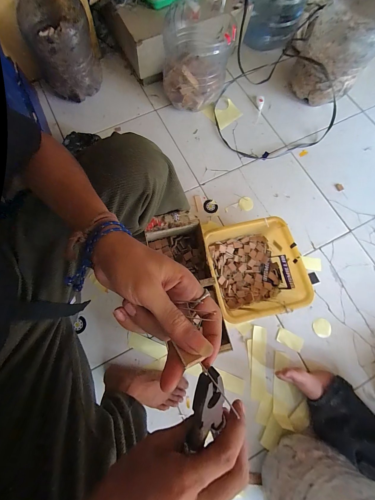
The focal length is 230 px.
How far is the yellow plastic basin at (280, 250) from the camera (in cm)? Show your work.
Opposite edges: (247, 221), (270, 315)
True size ≈ 31.2 cm
Size in the image = sqrt((270 - 247)^2 + (315 - 221)^2) = 97 px
Distance from the camera = focal length * true size / size in the image = 230 * 31.2 / 97 = 74.0 cm
